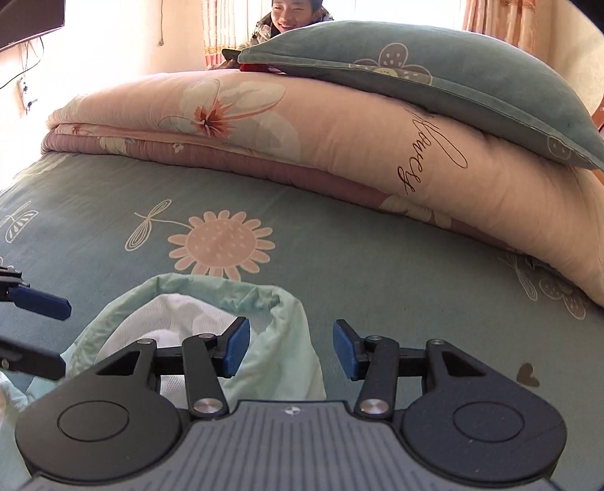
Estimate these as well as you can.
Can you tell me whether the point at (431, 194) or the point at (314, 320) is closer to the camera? The point at (314, 320)
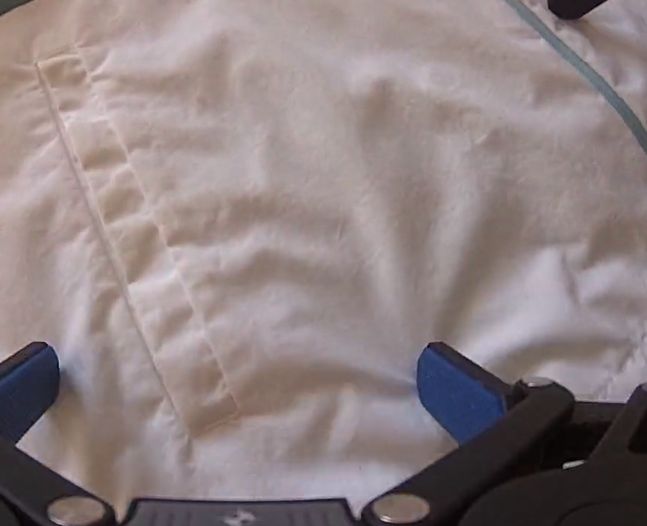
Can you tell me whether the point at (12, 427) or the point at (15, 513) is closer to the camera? The point at (15, 513)
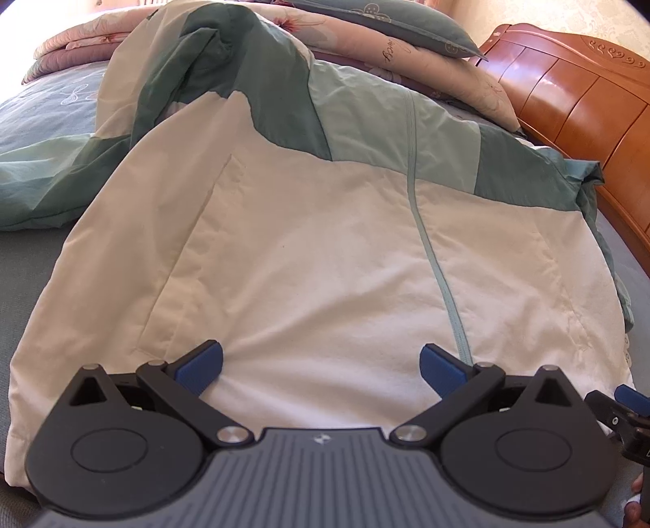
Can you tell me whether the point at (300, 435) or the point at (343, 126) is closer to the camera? The point at (300, 435)
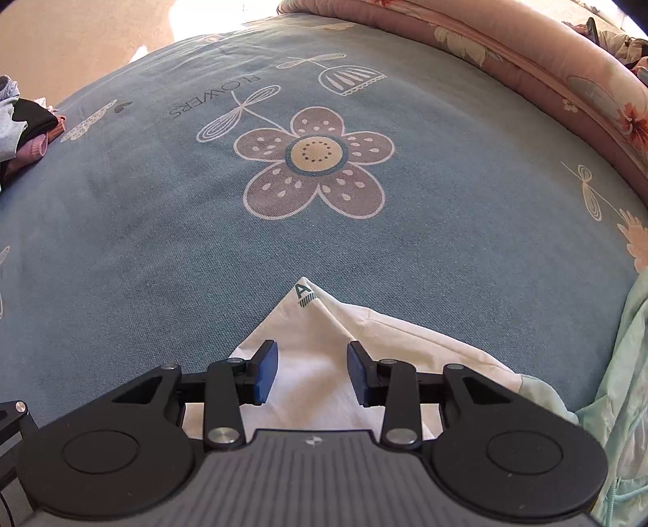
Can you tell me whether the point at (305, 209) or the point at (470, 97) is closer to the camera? The point at (305, 209)
